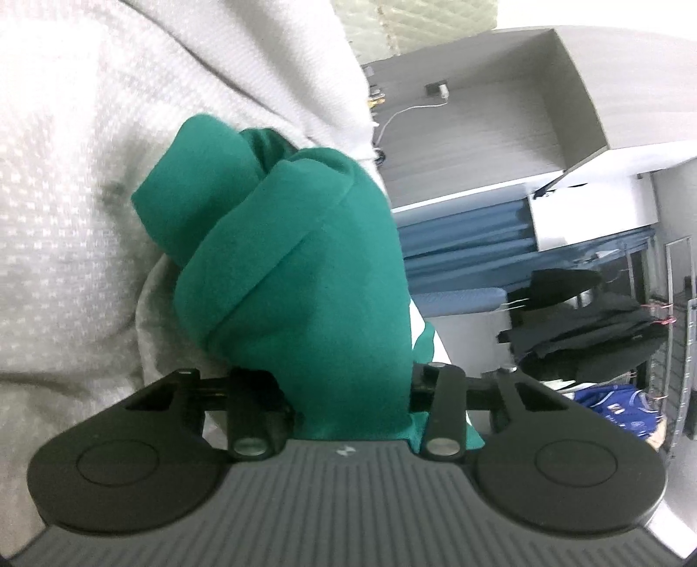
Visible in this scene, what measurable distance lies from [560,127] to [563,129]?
0.024 metres

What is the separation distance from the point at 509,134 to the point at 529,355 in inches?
39.65

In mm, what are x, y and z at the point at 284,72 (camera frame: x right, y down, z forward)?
(-67, -210, 290)

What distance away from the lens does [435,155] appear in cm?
132.8

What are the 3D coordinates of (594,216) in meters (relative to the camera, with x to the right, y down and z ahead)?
(1.710, -0.403, 1.781)

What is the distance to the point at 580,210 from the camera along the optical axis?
1.810 m

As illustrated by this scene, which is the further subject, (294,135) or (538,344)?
(538,344)

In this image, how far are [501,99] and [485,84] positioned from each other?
10.3 centimetres

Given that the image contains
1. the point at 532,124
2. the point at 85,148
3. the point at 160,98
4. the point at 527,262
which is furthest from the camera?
the point at 527,262

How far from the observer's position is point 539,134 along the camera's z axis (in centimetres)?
117.6

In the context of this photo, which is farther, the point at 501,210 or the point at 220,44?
the point at 501,210

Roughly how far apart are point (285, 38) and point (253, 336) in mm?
287

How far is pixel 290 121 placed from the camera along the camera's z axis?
0.362 meters

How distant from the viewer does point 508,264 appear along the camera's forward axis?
2.048 meters

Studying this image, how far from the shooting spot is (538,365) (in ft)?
4.244

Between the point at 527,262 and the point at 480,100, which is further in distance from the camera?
the point at 527,262

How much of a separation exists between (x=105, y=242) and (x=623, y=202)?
2.674 metres

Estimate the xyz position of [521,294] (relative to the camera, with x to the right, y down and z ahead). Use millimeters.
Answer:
(1080, 124, 1854)

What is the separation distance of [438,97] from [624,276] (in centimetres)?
172.1

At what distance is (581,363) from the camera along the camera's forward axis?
1.085m

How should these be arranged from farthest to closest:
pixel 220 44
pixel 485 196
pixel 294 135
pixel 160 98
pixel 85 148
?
pixel 485 196
pixel 294 135
pixel 220 44
pixel 160 98
pixel 85 148

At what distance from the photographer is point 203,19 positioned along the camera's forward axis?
176mm

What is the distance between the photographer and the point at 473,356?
2229 mm
